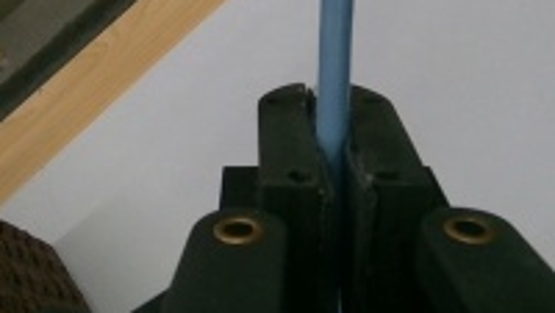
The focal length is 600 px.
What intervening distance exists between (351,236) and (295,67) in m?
0.324

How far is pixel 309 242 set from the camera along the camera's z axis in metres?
0.081

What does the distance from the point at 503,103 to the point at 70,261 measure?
286 mm

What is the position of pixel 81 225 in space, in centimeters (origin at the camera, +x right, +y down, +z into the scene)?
(-13.2, 4.6, 40.7)

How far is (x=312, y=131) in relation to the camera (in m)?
0.093

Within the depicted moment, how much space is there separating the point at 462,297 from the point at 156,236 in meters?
0.337

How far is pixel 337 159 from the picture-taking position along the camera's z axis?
0.091 meters

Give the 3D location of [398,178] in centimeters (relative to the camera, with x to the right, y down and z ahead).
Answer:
(1.6, 0.3, 8.1)

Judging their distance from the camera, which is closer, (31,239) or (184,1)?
(31,239)

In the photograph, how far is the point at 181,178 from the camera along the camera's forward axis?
396 mm

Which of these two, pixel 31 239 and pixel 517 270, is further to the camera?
pixel 31 239

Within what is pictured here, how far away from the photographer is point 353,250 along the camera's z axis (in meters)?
0.084

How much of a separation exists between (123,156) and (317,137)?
1.142ft

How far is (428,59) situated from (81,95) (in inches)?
10.98

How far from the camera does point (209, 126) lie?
0.406m

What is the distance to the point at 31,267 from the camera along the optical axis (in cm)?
35.0

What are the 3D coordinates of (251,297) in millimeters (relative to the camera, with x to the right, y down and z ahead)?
(-3, 14, 63)

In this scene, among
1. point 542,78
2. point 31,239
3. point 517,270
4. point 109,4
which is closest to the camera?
point 517,270

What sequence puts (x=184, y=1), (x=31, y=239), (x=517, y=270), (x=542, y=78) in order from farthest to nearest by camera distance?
(x=184, y=1)
(x=31, y=239)
(x=542, y=78)
(x=517, y=270)

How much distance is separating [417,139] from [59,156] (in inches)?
10.15

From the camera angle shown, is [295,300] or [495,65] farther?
[495,65]

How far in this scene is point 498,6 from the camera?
0.368 m

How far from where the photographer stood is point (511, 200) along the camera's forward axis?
31.9 cm
